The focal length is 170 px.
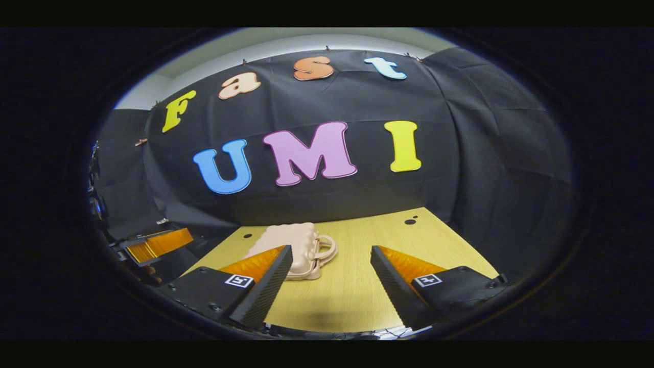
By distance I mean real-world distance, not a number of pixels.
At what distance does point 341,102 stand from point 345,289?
78.7 cm

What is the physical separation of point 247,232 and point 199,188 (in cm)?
39.5

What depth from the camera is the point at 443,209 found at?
0.77m

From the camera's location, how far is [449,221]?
80.1 cm

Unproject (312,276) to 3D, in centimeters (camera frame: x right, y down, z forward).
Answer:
(-4.7, 31.4, 43.9)

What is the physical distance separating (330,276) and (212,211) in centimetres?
73.8

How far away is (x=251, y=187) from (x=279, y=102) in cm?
47.2

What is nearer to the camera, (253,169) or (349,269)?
(349,269)

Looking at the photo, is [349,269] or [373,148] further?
[373,148]

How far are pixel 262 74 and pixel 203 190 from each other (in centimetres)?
74.6

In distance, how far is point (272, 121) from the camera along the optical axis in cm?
63.5

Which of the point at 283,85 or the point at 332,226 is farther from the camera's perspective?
the point at 332,226

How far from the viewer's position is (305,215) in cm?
79.6

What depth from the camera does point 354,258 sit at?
1.745 feet

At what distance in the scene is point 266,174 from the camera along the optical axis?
2.321 feet

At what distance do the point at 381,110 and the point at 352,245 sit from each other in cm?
66.6

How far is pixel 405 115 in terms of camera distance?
0.61 meters

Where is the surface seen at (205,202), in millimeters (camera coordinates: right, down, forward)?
(-672, 89, 701)

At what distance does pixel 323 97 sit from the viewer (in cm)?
60.1

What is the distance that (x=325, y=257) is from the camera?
1.628 ft

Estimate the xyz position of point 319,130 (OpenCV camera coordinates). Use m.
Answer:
(-0.037, -0.275, 0.642)

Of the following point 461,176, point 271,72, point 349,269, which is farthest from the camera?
point 461,176

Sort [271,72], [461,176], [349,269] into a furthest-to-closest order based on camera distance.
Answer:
[461,176]
[271,72]
[349,269]
